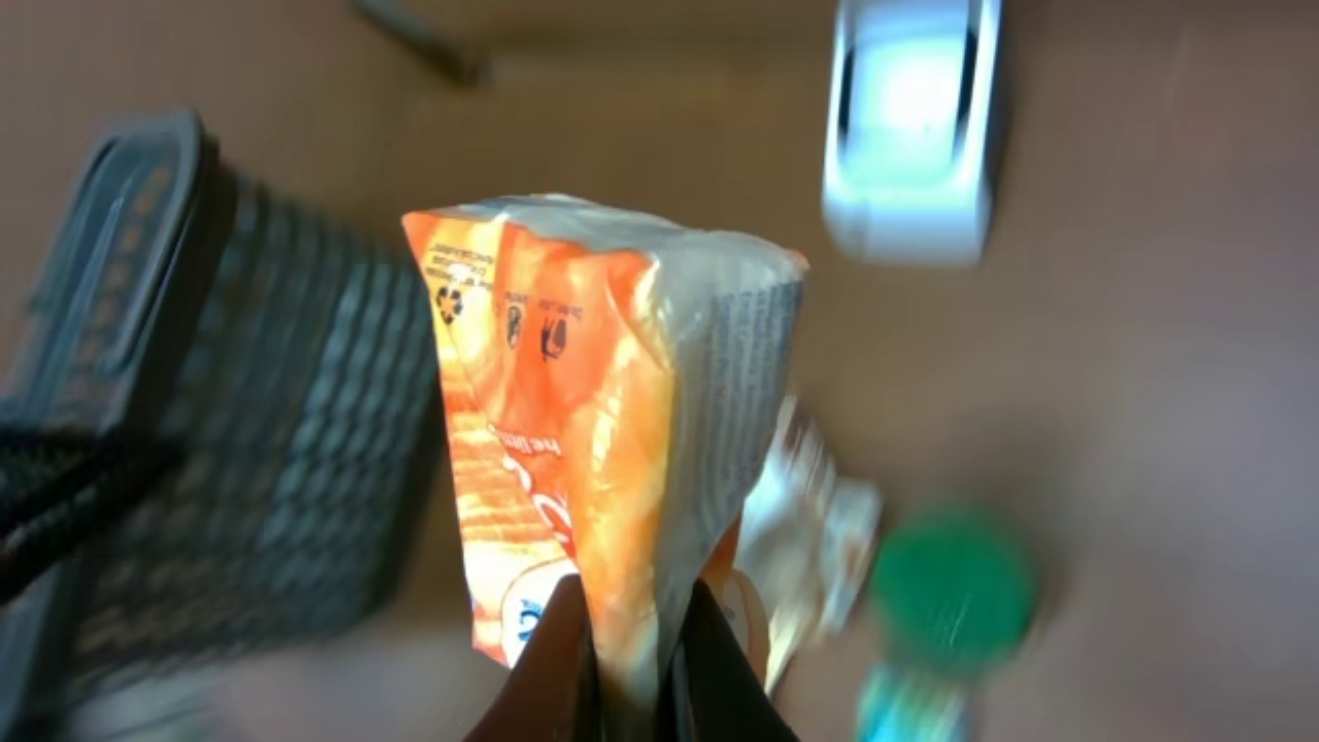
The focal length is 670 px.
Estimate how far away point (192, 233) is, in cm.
42.7
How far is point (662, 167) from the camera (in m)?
0.563
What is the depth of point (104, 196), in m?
0.541
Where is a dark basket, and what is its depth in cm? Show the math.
Location: (231, 336)
Edge pixels: (220, 159), (220, 660)
Span in the image = 660 − 159 = 501 px
Physical span ≈ 36.5 cm
Depth = focal length × physical span ÷ span in the image = 670 × 36.5 ÷ 501 = 48.8 cm
